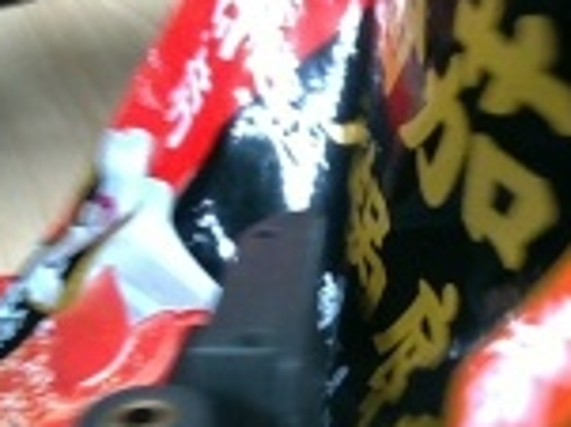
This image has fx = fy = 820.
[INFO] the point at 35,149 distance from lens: 12 inches
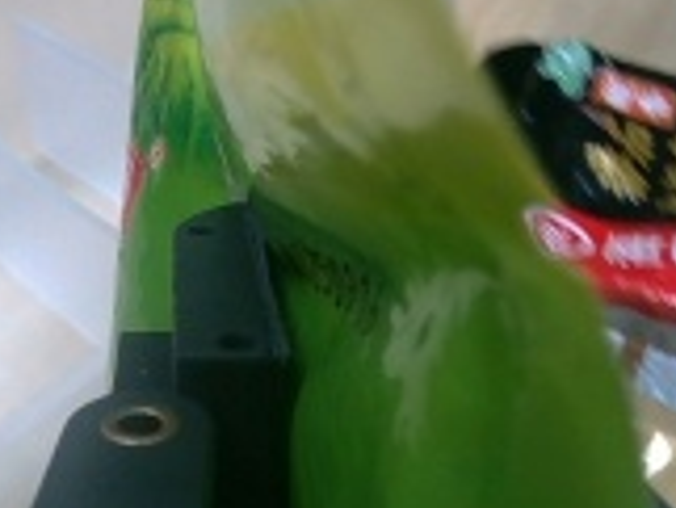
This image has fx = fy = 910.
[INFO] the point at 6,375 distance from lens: 11 inches
